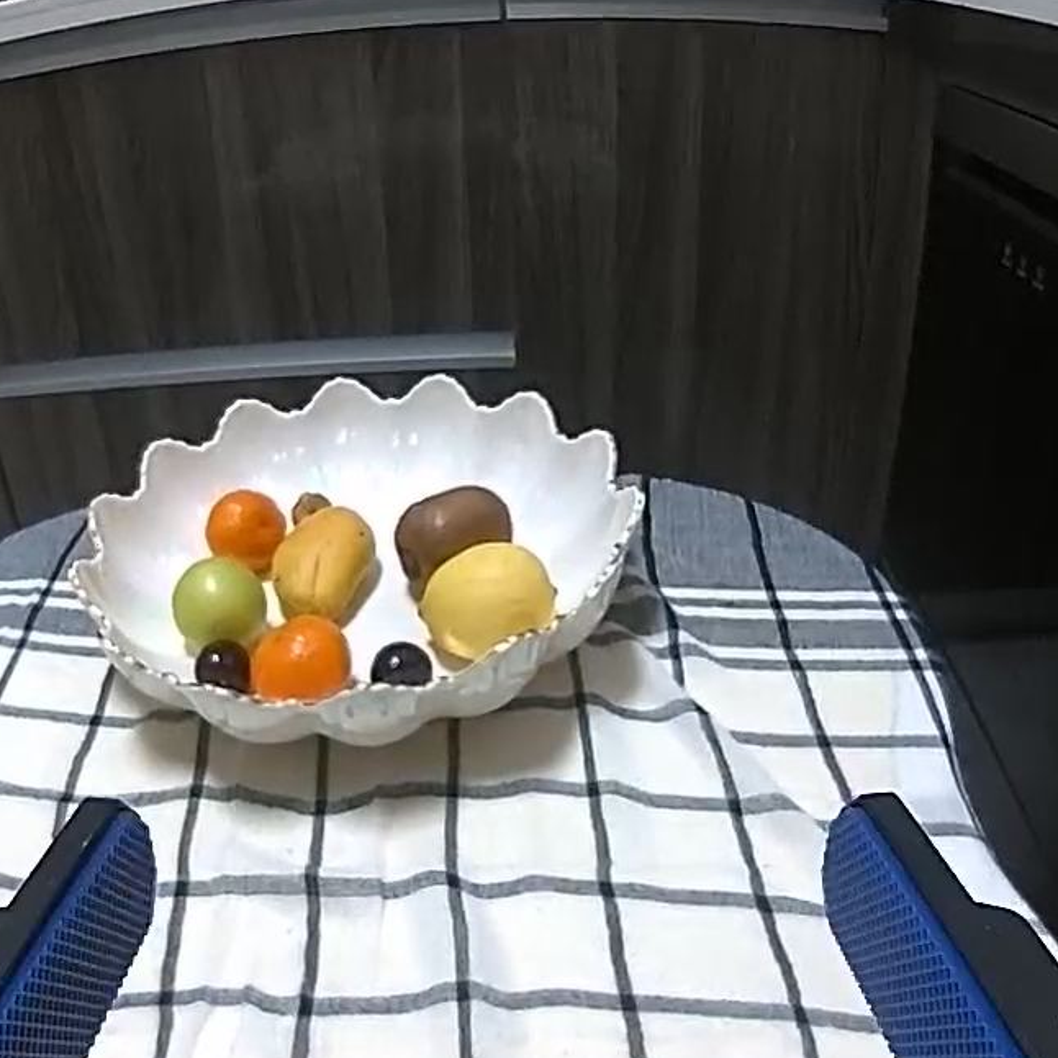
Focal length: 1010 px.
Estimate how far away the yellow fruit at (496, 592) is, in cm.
46.6
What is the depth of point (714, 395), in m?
1.011
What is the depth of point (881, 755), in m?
0.424
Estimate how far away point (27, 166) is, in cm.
87.6
